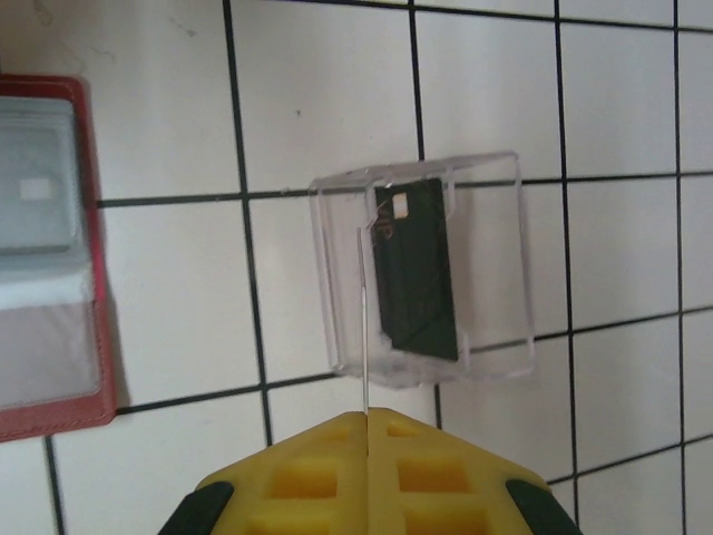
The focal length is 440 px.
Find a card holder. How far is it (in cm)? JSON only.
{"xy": [45, 256], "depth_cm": 19.1}
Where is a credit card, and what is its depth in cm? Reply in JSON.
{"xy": [417, 272], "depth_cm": 21.1}
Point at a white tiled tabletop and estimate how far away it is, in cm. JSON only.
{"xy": [323, 100], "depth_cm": 23.2}
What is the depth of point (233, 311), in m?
0.225
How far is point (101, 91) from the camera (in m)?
0.201
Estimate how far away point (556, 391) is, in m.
0.289
